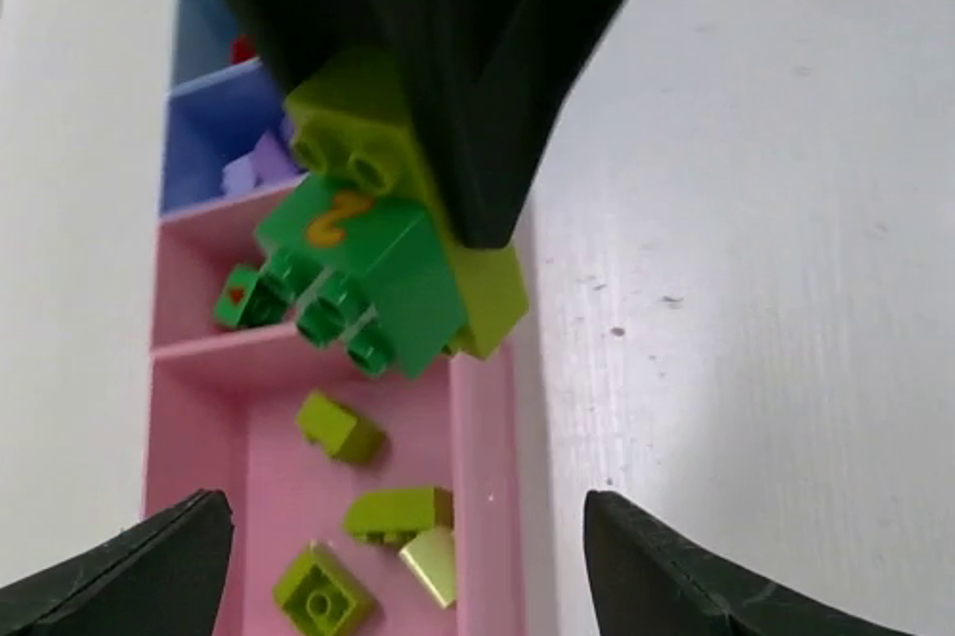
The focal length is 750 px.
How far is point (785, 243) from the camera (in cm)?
32.8
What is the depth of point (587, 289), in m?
0.361
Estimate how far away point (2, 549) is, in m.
0.489
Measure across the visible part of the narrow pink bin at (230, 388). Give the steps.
Real size ≈ 17.6 cm
Opposite edges: (149, 442), (513, 438)
Size in the image = sqrt((513 - 149)^2 + (442 - 438)^2) = 364 px
